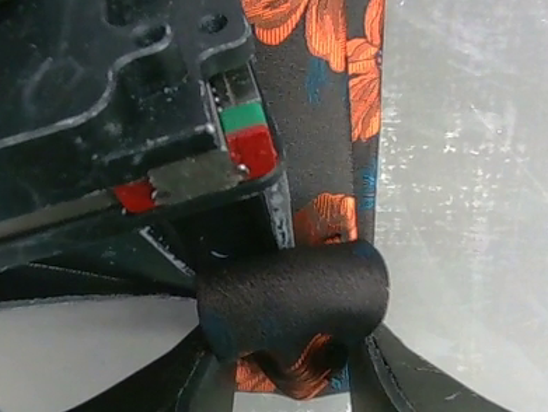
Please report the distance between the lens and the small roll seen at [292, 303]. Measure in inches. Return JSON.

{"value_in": 4.2}

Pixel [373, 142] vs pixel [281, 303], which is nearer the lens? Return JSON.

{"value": "pixel [281, 303]"}

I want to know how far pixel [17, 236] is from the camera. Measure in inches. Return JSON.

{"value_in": 2.7}

